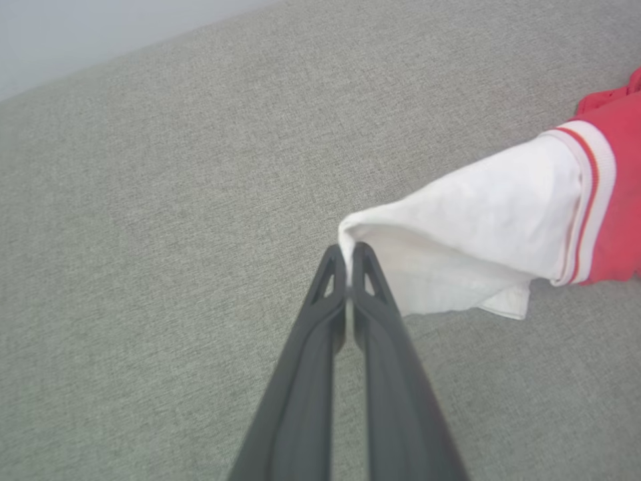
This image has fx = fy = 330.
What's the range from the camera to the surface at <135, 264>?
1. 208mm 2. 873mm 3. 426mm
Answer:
1
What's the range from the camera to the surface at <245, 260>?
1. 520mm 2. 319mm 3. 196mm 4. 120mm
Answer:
3
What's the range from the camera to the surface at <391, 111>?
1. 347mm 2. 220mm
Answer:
2
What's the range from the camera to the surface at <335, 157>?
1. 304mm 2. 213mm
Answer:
2
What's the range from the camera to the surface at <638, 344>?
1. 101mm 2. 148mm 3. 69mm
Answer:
2
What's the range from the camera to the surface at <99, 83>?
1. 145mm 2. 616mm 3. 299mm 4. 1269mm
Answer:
3
